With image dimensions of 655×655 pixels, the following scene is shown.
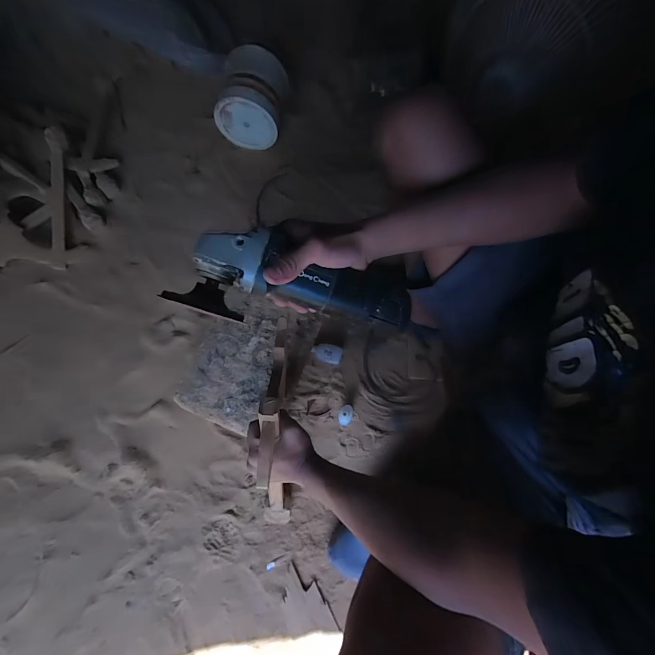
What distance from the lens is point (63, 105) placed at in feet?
3.28

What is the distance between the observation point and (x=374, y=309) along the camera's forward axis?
388 millimetres

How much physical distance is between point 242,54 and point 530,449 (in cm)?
113.3

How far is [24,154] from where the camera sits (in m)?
0.87

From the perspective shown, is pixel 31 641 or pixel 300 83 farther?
pixel 300 83

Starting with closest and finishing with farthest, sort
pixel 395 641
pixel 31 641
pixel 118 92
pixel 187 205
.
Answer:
pixel 395 641
pixel 31 641
pixel 187 205
pixel 118 92

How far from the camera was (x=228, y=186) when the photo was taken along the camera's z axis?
0.95 m

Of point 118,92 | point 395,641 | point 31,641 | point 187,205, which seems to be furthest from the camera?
point 118,92

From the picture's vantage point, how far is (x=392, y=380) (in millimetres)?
779

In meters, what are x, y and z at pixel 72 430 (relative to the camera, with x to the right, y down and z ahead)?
(-0.584, 0.236, 0.751)

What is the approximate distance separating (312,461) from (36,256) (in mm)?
890

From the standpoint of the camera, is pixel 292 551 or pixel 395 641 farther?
pixel 292 551

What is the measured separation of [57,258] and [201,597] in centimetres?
87.1

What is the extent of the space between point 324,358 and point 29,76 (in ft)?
3.79

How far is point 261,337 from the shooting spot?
65.3 cm

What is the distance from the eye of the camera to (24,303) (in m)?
0.85

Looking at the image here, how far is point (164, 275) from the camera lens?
88.3cm

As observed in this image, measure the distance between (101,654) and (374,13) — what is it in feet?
5.71

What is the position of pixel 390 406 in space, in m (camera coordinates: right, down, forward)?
(0.145, 0.181, 0.755)

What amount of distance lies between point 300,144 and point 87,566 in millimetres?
1174

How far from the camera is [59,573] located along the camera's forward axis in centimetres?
65.0

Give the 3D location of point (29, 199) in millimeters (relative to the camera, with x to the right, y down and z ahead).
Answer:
(-767, -328, 846)
